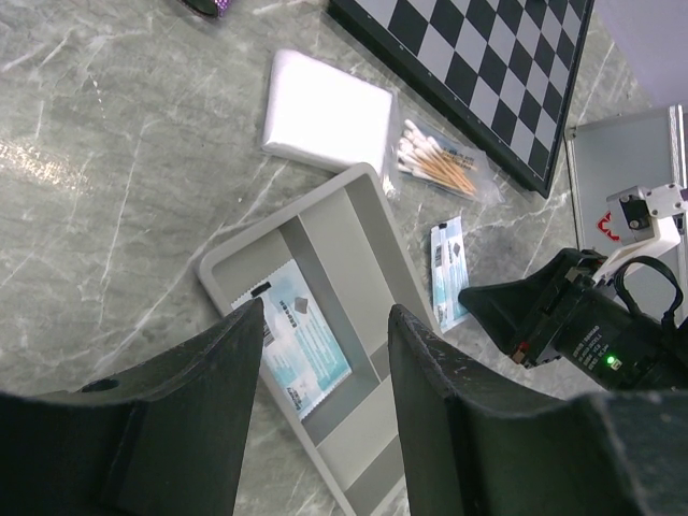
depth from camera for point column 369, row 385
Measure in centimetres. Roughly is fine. ~32 cm.
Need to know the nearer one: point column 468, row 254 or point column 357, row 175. Point column 357, row 175.
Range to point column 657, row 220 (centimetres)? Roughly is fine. ~28 cm.
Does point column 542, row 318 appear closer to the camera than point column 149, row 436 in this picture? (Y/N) N.
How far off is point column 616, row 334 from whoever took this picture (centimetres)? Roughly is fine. ~29 cm.
